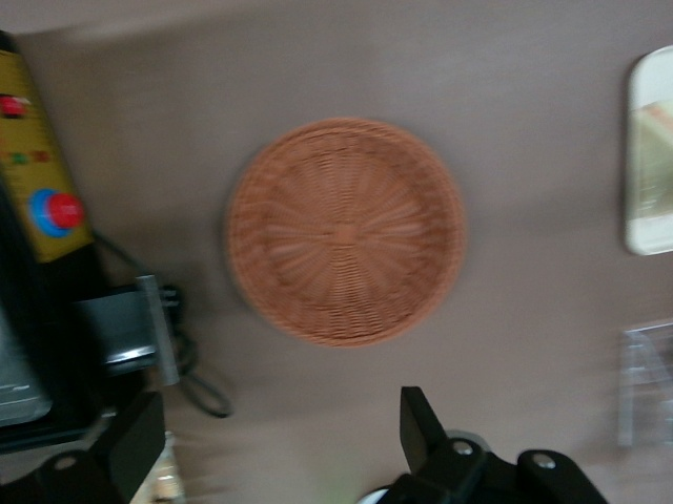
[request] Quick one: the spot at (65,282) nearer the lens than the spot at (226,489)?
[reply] yep
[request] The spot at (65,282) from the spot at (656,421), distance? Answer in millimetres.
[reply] approx 886 millimeters
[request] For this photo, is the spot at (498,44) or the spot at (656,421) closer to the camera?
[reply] It's the spot at (498,44).
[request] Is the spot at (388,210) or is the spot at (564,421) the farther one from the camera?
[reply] That would be the spot at (564,421).
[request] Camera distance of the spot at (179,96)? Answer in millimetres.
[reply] I'd say 500 millimeters.
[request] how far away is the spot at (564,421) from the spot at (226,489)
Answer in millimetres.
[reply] 569 millimeters
